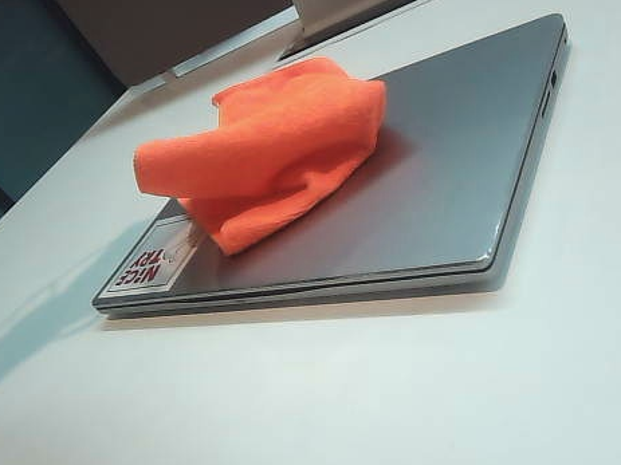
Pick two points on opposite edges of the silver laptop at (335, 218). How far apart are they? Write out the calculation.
Physical span ≈ 32.3 cm
Opposite edges: (94, 306), (540, 145)
Span in pixels = √((540 − 94)² + (306 − 145)²) = 474 px
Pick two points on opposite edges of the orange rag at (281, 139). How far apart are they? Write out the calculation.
Physical span ≈ 15.1 cm
Opposite edges: (183, 206), (369, 80)
Span in pixels = √((369 − 183)² + (206 − 80)²) = 225 px
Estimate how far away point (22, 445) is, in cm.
40.4
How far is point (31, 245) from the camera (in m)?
0.736
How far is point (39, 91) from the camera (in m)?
2.899
